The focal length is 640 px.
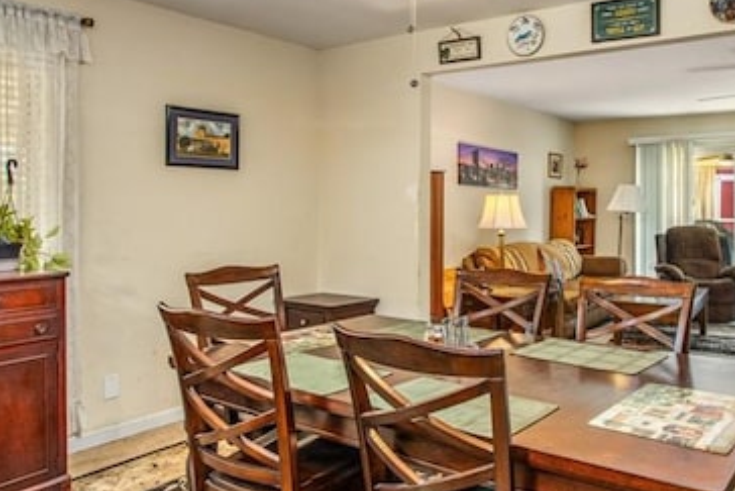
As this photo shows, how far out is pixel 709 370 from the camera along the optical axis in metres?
1.95

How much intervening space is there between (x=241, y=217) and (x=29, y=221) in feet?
4.63

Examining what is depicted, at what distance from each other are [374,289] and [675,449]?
10.2ft

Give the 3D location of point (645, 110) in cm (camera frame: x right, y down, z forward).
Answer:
(327, -159, 721)

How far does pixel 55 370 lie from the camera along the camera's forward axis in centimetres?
291

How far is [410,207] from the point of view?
4.16 m

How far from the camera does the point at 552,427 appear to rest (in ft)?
4.90

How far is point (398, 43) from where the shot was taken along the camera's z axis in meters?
4.20

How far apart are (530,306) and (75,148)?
2404 mm

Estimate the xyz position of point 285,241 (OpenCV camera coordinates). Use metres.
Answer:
(-0.54, -0.03, 4.48)

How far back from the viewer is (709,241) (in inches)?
275

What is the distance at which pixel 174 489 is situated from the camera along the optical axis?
3.02 meters

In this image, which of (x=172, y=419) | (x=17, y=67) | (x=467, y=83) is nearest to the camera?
(x=17, y=67)

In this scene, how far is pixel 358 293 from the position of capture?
446 cm

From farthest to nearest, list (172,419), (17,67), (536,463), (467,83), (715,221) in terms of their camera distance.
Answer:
(715,221)
(467,83)
(172,419)
(17,67)
(536,463)

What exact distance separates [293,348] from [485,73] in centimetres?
382

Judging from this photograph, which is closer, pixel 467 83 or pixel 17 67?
pixel 17 67

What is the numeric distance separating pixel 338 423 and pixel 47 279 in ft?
5.54

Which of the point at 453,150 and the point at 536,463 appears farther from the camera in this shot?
the point at 453,150

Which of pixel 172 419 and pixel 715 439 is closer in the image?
pixel 715 439

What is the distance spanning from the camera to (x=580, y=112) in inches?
295

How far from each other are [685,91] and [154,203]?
5.04m

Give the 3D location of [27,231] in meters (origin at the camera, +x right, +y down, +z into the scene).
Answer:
(-1.44, -0.06, 2.95)
